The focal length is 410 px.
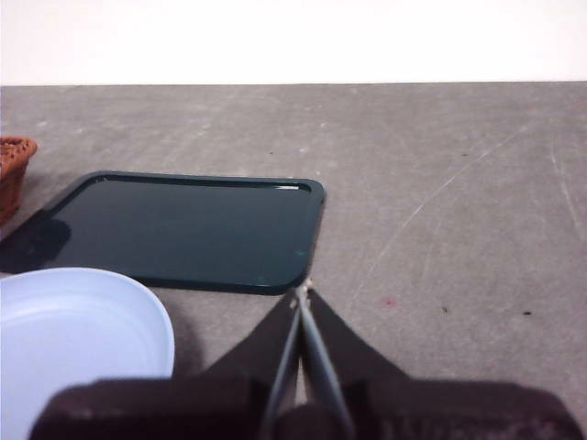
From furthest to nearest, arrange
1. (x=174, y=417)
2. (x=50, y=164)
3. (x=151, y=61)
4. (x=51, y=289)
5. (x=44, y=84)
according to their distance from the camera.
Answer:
(x=44, y=84), (x=151, y=61), (x=50, y=164), (x=51, y=289), (x=174, y=417)

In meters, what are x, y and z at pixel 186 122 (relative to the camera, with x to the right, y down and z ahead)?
(-0.165, -0.139, 0.598)

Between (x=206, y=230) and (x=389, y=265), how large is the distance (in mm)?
159

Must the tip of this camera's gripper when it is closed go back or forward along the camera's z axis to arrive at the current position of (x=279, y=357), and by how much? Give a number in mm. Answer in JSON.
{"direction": "back", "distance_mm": 36}

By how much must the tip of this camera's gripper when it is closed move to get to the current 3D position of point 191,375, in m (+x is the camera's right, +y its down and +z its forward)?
(-0.067, 0.066, 0.129)

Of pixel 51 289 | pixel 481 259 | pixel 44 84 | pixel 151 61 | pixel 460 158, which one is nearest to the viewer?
pixel 51 289

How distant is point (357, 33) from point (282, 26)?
0.404 ft

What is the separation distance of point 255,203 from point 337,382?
0.324 meters

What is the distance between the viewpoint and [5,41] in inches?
29.95

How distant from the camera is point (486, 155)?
1.528 ft

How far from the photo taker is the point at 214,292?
0.308m

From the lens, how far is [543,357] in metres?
0.247

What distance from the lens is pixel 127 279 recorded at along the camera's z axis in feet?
0.932

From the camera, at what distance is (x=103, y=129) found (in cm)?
58.9

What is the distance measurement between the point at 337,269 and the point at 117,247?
18.5 cm

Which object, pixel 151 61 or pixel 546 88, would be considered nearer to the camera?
pixel 546 88

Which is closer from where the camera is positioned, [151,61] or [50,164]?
[50,164]

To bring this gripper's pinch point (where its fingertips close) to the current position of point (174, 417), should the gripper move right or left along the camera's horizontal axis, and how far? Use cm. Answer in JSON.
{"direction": "left", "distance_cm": 1.7}

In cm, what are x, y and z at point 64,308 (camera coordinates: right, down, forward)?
(-16.8, 6.4, 29.7)

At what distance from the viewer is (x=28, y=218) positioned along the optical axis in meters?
0.385

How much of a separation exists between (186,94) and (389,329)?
1.900ft

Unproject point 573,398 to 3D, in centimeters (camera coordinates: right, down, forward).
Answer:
(14.8, 9.8, 22.5)

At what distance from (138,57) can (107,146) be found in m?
0.288

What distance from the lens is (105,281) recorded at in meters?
0.291

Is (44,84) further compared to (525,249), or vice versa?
(44,84)

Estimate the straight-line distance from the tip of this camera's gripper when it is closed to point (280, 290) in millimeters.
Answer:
181

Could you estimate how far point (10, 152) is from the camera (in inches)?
15.83
